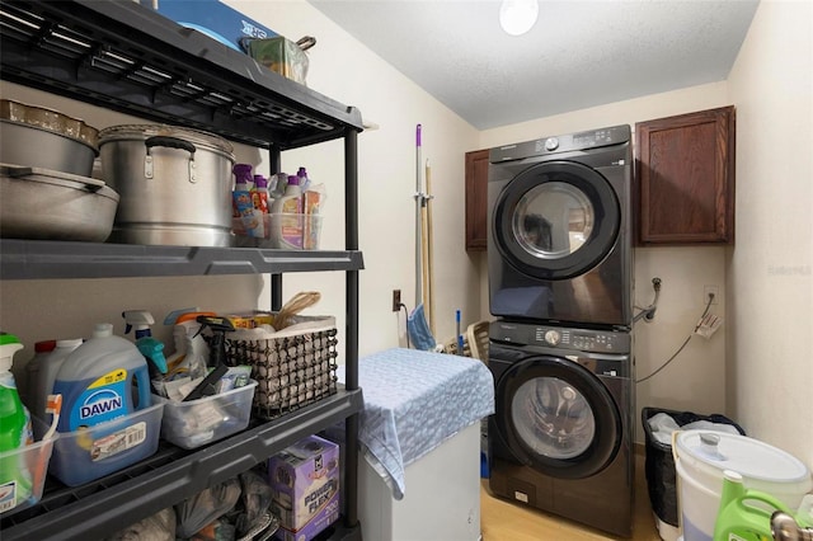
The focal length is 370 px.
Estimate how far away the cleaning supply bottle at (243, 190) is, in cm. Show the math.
Edges: (242, 163), (242, 217)
True size ≈ 14.0 cm
Size in the image = 217 - 163 = 54 px
Distance = focal length * true size / size in the image = 370 * 14.0 / 54 = 95.9 cm
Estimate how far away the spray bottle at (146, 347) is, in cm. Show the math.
Edges: (131, 310), (157, 379)
True size ≈ 16.4 cm
Size in the image = sqrt((157 - 131)^2 + (379 - 310)^2) = 74 px
Distance = focal length * true size / size in the image = 370 * 16.4 / 74 = 82.0 cm
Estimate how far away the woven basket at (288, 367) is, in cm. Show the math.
Edges: (225, 354), (337, 354)
True size ≈ 28.2 cm
Size in the image = 337 - 225 = 112 px
Distance = focal length * true size / size in the image = 370 * 28.2 / 112 = 93.2 cm
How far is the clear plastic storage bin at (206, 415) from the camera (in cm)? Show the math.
Edges: (162, 426), (251, 409)
True size ≈ 18.9 cm
Size in the image = sqrt((251 - 162)^2 + (426 - 409)^2) = 91 px
Distance = focal length * true size / size in the image = 370 * 18.9 / 91 = 76.8 cm
